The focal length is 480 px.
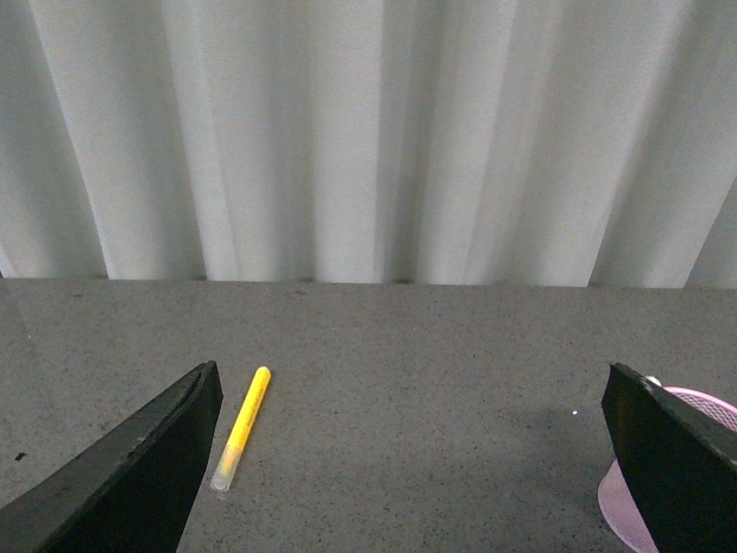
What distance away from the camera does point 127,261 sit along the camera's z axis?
61.6 cm

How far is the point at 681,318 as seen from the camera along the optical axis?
610mm

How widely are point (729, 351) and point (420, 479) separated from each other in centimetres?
42.3

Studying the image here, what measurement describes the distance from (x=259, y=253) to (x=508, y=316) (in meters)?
0.329

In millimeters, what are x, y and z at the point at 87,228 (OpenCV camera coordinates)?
(-370, -63, 617)

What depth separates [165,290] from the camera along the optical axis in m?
0.614

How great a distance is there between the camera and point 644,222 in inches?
25.56

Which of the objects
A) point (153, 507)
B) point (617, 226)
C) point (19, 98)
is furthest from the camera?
point (617, 226)

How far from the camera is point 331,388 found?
1.553ft

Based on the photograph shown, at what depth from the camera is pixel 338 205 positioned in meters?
0.591

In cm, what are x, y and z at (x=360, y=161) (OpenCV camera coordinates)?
(-0.9, -13.5, 55.8)

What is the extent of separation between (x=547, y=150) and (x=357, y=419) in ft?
1.311

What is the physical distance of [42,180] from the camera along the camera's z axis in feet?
1.890

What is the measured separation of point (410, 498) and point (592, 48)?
1.620 feet

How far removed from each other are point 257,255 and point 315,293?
9.1cm

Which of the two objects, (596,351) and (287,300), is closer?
(596,351)

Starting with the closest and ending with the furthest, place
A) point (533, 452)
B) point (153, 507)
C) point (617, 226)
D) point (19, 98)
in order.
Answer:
point (153, 507)
point (533, 452)
point (19, 98)
point (617, 226)

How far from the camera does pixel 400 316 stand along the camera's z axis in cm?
58.6

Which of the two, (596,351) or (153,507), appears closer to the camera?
(153,507)

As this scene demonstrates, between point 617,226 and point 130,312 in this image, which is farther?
point 617,226

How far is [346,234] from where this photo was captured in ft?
2.011

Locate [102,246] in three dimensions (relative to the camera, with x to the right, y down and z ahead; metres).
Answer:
(-0.341, -0.038, 0.602)

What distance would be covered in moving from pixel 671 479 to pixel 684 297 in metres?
0.688
